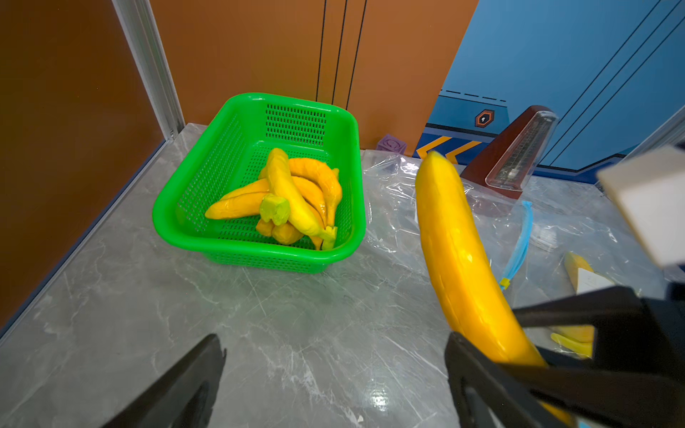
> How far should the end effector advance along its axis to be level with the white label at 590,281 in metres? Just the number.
0.196
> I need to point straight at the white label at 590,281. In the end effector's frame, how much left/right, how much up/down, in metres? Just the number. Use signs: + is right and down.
[0.361, 0.149]
